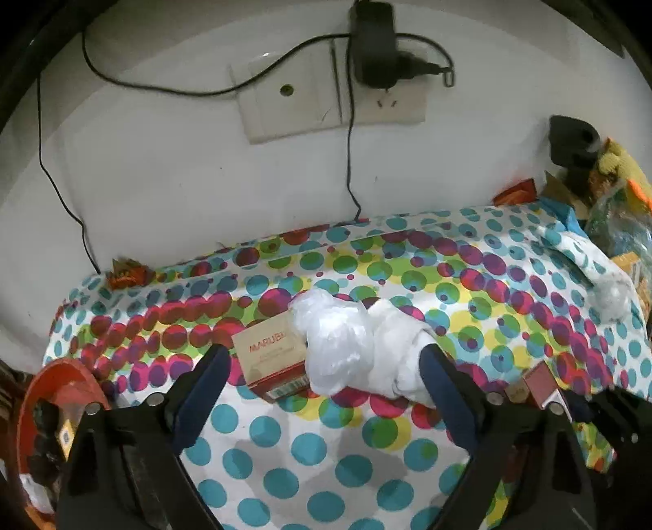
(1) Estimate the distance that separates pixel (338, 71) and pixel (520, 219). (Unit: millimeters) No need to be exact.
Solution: approximately 295 millimeters
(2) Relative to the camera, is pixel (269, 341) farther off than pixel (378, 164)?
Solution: no
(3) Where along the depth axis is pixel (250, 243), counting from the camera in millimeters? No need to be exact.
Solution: approximately 284 millimeters
